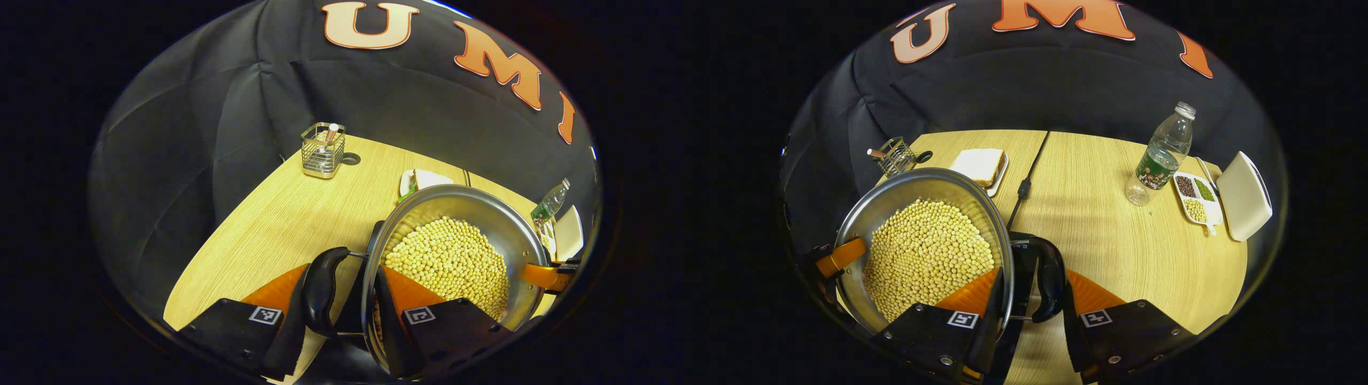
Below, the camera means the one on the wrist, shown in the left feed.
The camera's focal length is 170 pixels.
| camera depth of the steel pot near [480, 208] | 181 mm |
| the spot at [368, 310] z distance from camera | 88 mm |
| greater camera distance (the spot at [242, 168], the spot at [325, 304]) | the spot at [242, 168] |
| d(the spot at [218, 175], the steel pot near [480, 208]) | 755 mm |
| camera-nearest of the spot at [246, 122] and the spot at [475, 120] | the spot at [475, 120] |
